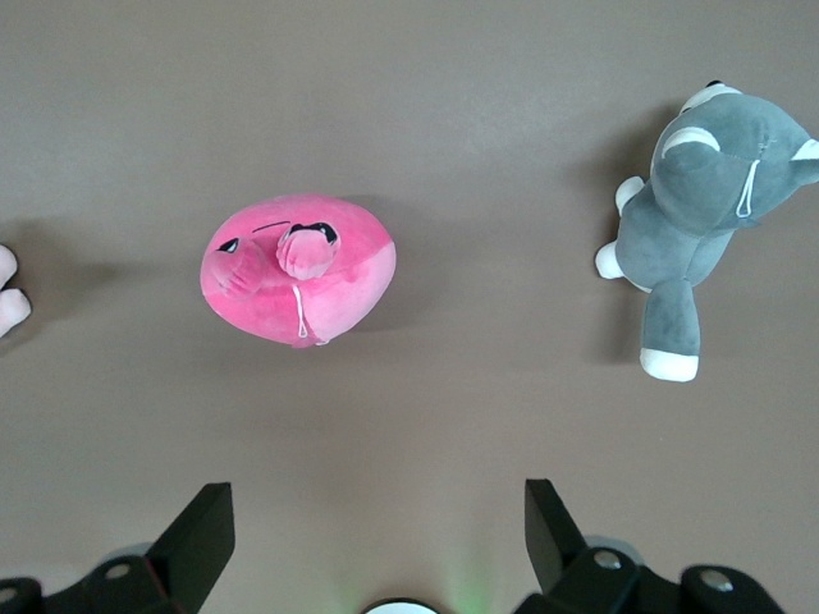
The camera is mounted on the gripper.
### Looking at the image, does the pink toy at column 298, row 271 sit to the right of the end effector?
No.

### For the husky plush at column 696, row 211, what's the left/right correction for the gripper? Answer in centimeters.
25.7 centimeters to the right, roughly.

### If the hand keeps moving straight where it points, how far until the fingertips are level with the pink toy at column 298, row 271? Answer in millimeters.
224 millimeters.

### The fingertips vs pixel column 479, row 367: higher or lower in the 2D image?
The fingertips are lower in the 2D image.

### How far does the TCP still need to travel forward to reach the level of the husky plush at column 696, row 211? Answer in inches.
10.6 inches more.

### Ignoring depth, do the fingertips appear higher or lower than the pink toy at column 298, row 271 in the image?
The fingertips are lower in the image.

